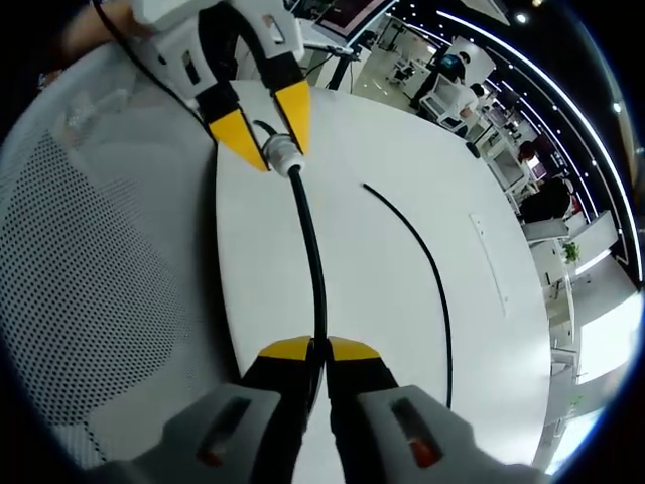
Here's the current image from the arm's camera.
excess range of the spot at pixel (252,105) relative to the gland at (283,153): 243 mm.
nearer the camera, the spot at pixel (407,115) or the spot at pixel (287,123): The spot at pixel (287,123).
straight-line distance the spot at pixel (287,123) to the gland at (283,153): 21 mm.
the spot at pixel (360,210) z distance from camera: 321 mm.
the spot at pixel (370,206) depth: 333 mm.
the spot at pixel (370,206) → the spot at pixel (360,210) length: 24 mm.
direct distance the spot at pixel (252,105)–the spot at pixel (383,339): 483 mm.
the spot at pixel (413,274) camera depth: 304 mm.
